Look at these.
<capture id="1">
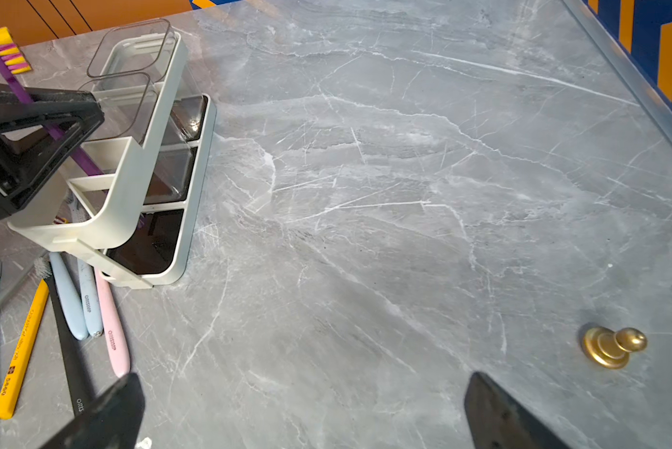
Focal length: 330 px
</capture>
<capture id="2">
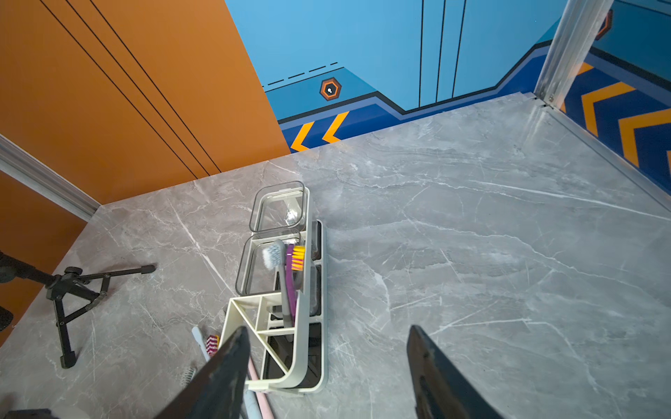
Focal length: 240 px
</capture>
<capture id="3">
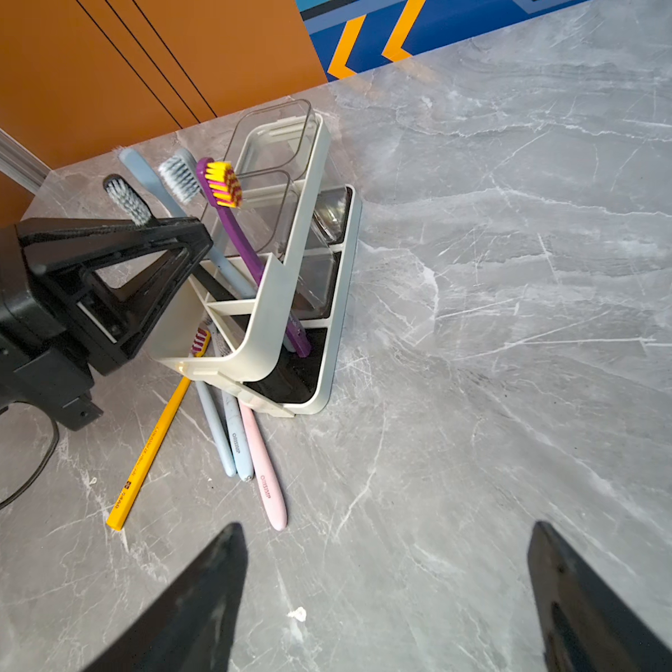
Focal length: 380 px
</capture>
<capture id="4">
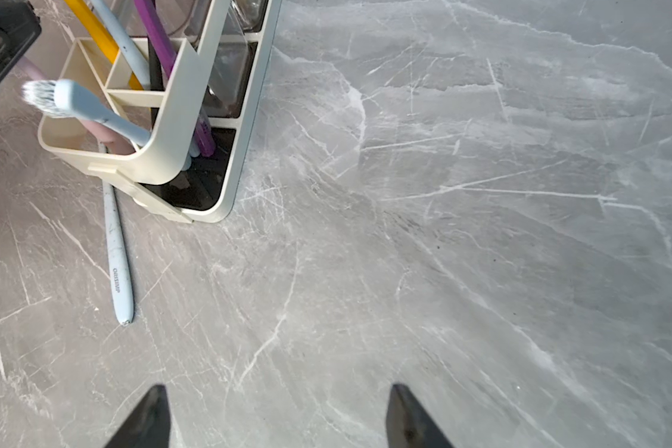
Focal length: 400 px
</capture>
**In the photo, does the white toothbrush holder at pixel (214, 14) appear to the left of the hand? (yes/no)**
Yes.

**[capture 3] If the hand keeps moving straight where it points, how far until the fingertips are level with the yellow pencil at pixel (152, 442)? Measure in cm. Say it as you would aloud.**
Twenty-one centimetres.

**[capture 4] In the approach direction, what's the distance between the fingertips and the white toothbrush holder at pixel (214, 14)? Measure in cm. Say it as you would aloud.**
Twenty-one centimetres.

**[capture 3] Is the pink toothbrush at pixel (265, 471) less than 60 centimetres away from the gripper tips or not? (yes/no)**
Yes.

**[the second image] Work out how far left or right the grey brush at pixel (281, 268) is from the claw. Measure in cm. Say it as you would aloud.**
Left: four centimetres.

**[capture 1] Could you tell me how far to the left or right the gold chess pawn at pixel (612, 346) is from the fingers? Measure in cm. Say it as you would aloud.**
Right: twenty centimetres.

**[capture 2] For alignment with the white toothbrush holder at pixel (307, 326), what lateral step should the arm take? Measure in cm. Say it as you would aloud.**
Left: two centimetres.

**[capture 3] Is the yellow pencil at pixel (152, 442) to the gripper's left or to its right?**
Left.

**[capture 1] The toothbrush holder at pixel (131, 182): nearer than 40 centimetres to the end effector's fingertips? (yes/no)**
Yes.

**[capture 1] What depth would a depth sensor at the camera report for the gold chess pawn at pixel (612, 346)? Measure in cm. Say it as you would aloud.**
Twenty-two centimetres.

